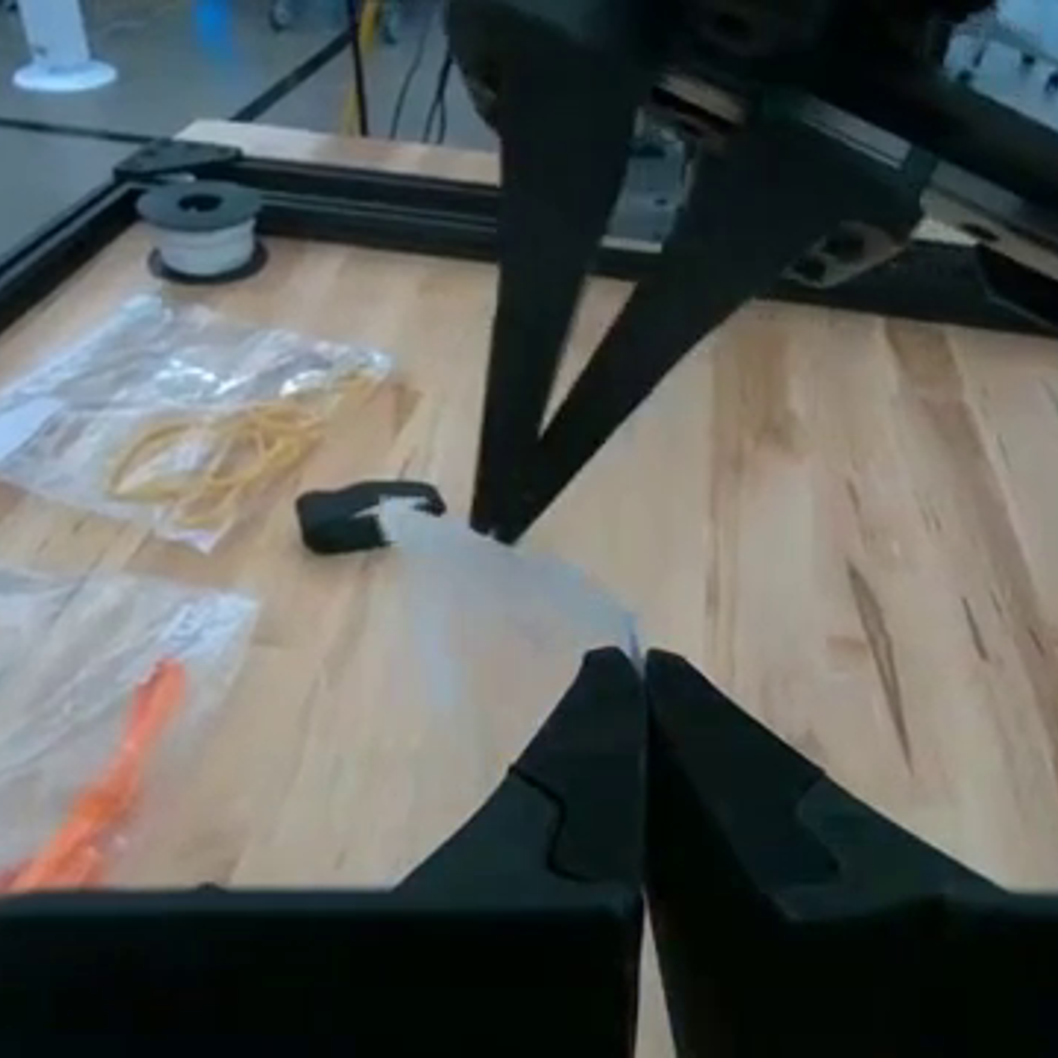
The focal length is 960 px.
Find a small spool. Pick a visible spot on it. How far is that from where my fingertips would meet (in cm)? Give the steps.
Where the fingertips would meet: at (640, 705), depth ≈ 11.0 cm
Small spool: at (201, 216), depth ≈ 53.4 cm
Forward = object depth - fingertip depth = 53.4 - 11.0 = 42.4 cm
Right of the fingertips ≈ -20.7 cm
Down from the fingertips ≈ -20.1 cm
Total distance = √(forward² + right² + down²) = √(42.4² + (-20.7)² + (-20.1)²) = 51.3 cm
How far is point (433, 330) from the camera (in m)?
0.51
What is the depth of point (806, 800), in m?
0.07
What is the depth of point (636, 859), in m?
0.06
